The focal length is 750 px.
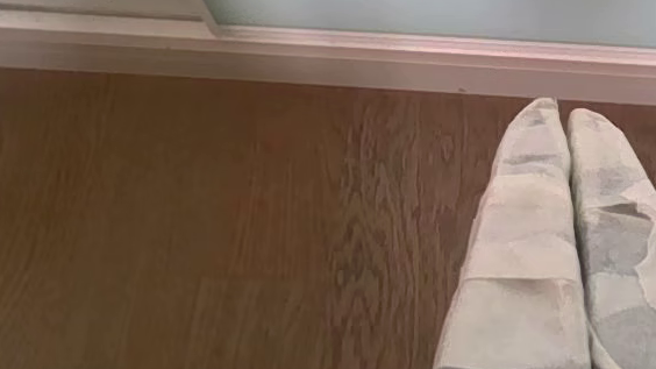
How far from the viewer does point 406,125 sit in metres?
0.822

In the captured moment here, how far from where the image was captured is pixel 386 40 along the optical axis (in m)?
0.782

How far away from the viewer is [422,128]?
2.677ft

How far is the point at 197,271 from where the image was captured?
2.640 ft

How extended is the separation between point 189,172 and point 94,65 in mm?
173

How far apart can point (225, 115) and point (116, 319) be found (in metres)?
0.238

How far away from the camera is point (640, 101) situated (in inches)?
30.48

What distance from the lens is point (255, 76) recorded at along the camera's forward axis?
0.868 metres

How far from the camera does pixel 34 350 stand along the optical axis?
2.644 ft

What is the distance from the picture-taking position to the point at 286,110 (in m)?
0.855

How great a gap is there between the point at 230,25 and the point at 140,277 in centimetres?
27.4

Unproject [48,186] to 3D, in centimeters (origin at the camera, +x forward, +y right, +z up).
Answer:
(87.2, -28.7, -0.1)

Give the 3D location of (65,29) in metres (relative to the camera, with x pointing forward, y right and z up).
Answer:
(0.860, -0.267, 0.164)

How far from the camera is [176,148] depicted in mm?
862

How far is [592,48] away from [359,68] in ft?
0.818

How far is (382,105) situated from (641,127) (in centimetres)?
28.7

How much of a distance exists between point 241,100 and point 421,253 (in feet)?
0.886

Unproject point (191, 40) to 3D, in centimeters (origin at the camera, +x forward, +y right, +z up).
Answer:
(83.3, -13.7, 15.3)
